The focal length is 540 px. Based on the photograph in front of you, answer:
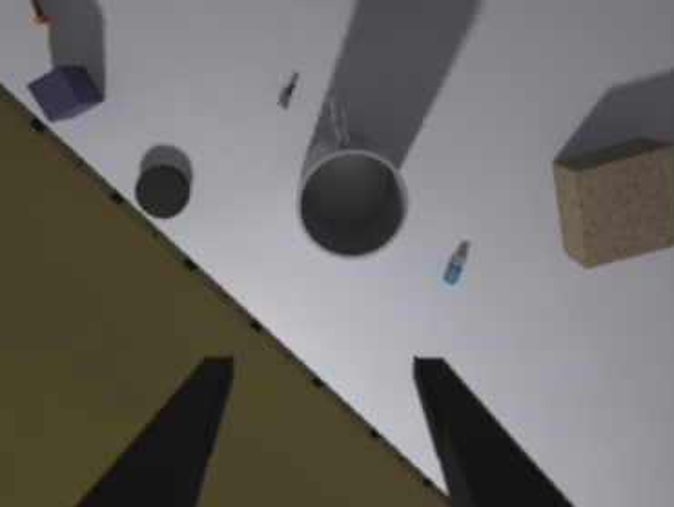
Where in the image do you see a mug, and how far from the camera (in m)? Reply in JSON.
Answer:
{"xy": [350, 194], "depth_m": 0.506}

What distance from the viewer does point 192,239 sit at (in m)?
0.519

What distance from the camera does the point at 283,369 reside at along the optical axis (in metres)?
1.337

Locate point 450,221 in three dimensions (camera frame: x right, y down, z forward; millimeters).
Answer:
(107, -30, 522)

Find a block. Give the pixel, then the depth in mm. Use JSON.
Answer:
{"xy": [64, 92], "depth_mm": 426}

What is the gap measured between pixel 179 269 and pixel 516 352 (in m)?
0.900

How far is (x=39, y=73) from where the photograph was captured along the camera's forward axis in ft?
1.529

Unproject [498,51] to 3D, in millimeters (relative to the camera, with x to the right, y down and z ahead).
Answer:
(135, -169, 475)

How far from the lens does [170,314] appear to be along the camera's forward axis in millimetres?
1095

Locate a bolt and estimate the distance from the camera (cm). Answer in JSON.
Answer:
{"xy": [37, 8], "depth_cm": 44.3}

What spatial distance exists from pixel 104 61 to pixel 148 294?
2.266 ft

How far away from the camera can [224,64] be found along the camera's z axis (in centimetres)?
47.0

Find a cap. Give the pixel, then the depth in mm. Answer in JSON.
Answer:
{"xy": [163, 192], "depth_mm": 489}

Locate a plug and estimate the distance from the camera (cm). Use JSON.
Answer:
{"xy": [454, 270], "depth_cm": 52.4}

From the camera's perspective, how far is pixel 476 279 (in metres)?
0.542

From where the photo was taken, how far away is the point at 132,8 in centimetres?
45.3

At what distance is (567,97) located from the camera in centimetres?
48.9

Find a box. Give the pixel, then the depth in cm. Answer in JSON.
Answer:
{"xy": [618, 201], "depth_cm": 47.2}
